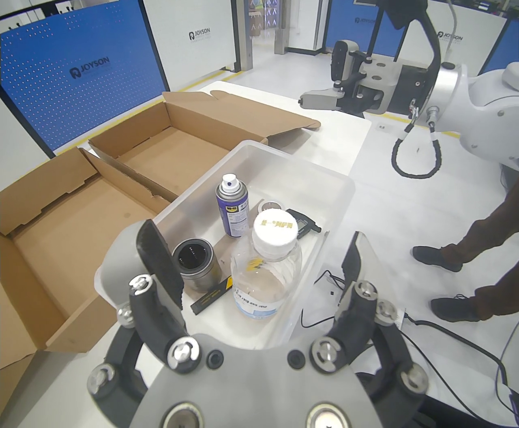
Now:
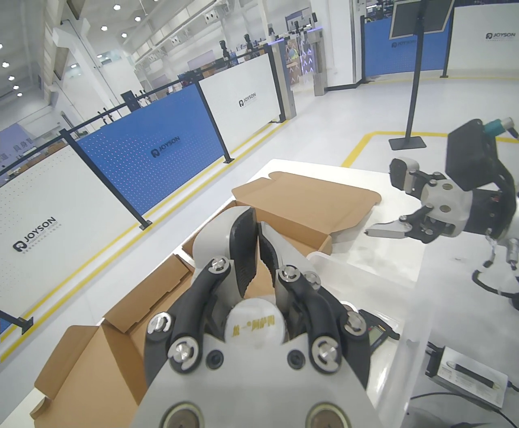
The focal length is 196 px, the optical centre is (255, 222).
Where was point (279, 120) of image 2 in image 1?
[234, 70]
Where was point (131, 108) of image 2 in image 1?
[47, 13]
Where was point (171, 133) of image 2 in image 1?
[99, 51]
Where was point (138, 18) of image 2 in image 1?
out of view
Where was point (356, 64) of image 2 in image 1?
[318, 30]
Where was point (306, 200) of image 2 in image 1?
[247, 114]
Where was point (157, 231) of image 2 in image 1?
hidden
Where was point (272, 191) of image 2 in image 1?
[212, 104]
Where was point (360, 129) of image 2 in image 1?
hidden
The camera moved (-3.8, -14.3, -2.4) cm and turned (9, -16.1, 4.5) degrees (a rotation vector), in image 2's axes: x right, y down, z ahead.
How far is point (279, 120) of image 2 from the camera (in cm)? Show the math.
Same point in image 1: (234, 70)
Lens distortion: too large to triangulate
Depth ≈ 333.8 cm
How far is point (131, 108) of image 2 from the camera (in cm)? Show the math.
Same point in image 1: (47, 13)
Lens distortion: too large to triangulate
Depth ≈ 196.7 cm
